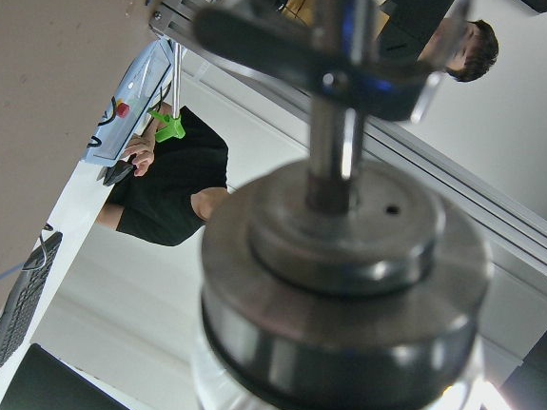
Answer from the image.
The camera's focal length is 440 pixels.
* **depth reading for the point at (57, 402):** 80.7 cm
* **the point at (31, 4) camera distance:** 32.5 cm
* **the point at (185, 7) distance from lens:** 53.5 cm
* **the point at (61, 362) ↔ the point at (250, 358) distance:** 78.3 cm
